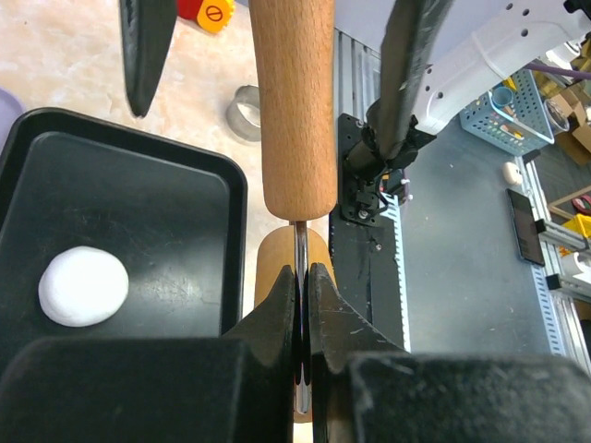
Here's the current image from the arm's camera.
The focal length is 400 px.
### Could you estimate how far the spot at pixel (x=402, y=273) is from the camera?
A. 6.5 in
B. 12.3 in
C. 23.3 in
C

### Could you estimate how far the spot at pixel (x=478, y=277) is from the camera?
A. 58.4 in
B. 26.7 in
B

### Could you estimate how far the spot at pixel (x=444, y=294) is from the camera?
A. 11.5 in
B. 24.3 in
B

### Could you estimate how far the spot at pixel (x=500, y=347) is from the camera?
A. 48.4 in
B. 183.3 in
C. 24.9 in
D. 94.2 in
C

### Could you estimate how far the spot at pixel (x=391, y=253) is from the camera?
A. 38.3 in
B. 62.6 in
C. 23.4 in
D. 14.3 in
C

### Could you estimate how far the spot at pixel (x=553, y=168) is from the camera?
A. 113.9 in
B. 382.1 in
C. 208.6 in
A

